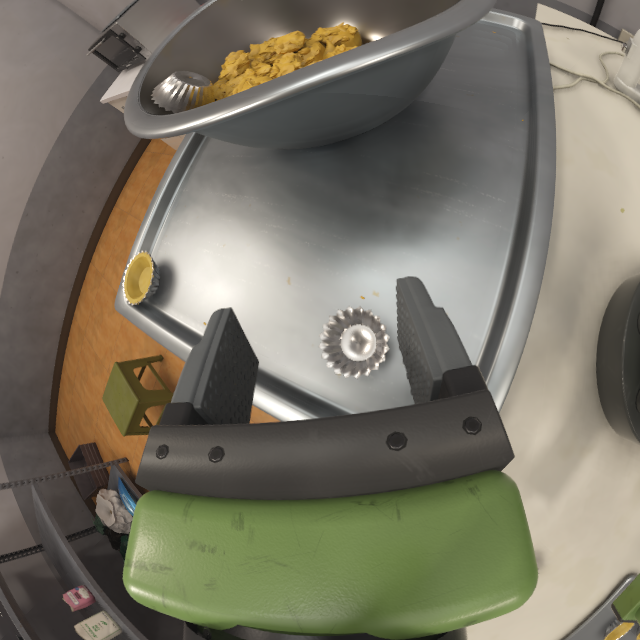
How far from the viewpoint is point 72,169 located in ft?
4.264

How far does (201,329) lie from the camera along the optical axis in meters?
0.266

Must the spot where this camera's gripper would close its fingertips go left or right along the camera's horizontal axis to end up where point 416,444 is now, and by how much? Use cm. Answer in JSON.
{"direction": "right", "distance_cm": 2.1}

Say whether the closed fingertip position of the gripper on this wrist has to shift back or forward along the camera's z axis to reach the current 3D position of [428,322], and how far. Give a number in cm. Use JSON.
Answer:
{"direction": "back", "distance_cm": 4.0}

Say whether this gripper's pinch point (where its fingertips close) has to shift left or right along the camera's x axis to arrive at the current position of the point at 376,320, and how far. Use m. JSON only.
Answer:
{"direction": "right", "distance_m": 0.039}

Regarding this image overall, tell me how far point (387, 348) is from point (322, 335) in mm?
47

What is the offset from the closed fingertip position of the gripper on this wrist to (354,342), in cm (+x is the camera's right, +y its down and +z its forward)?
(2.6, 1.5, 8.2)

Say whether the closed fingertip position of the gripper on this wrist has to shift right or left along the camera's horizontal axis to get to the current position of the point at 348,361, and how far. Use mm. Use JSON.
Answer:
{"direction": "right", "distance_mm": 21}

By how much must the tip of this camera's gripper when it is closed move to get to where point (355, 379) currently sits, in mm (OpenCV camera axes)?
(27, 42, 81)

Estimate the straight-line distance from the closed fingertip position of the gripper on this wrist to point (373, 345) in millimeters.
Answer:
88

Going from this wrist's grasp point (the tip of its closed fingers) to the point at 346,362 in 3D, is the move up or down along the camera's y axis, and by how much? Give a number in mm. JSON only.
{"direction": "down", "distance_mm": 29}

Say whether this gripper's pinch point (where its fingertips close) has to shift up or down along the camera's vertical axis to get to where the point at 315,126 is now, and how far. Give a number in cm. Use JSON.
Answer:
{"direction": "up", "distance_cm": 13.1}

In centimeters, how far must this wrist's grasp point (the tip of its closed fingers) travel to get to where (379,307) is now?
9.2

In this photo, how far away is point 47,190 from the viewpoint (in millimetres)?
1206

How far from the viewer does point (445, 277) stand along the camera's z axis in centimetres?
19.7

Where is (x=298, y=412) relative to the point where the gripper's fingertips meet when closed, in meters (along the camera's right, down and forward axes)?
(-0.016, 0.066, 0.075)

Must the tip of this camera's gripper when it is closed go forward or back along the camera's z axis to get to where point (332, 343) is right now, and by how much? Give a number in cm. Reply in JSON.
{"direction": "forward", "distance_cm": 8.1}

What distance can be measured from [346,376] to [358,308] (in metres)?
0.048

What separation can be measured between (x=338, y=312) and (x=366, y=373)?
4.7 centimetres

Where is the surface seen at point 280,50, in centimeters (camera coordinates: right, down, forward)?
(-4.2, -28.4, 20.9)
